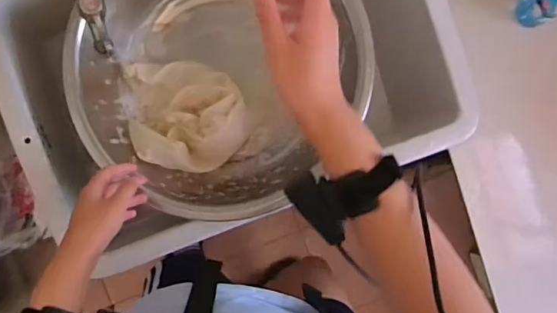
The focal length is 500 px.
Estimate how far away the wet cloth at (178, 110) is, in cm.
70.6
